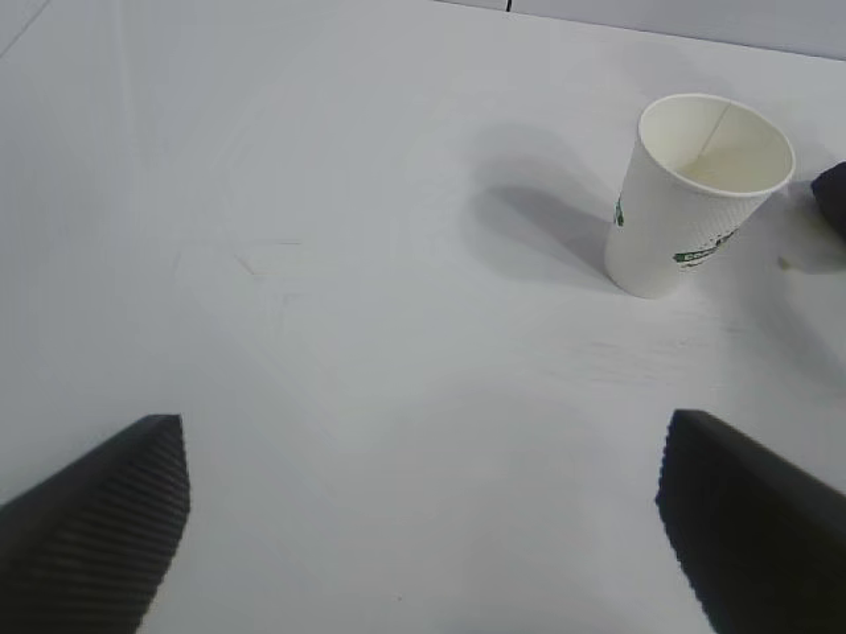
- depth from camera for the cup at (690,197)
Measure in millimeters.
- 382 mm
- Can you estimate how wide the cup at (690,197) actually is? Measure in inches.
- 3 in
